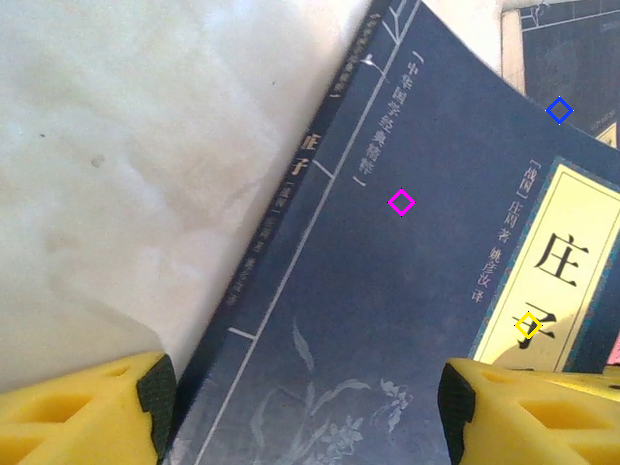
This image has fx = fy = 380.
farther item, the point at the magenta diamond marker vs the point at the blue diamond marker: the point at the blue diamond marker
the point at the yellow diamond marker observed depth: 0.14 m
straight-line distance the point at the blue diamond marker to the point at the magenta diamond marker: 0.15 m
